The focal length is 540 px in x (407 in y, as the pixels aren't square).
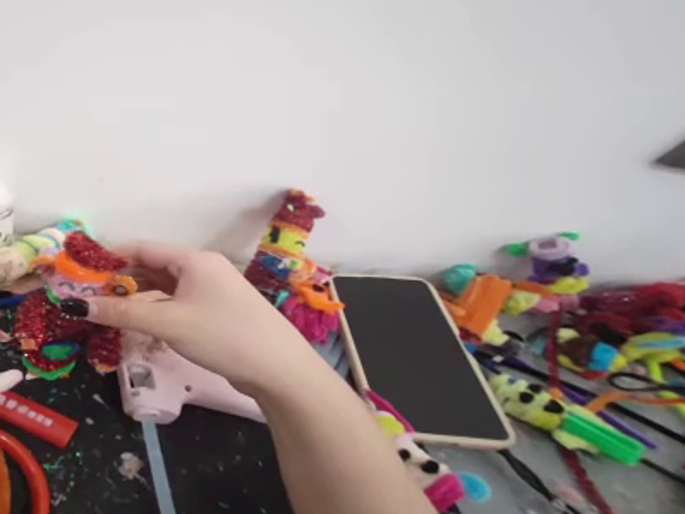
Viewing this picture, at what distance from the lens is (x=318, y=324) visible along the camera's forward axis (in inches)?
18.15

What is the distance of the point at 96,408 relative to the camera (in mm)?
324

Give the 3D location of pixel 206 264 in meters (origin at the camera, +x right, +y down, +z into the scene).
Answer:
(-0.061, 0.007, 0.278)

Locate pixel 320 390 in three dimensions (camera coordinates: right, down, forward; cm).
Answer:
(-1.1, 7.5, 26.5)

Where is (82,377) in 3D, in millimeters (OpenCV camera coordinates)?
(-153, 108, 333)

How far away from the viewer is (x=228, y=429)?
1.211 ft

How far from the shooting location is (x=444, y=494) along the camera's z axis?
379mm

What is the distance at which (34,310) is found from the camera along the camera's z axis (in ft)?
0.856

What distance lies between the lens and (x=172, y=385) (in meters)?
0.337

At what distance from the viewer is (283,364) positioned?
0.261 meters

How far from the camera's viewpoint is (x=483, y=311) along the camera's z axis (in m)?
0.544

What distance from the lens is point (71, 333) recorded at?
11.28 inches
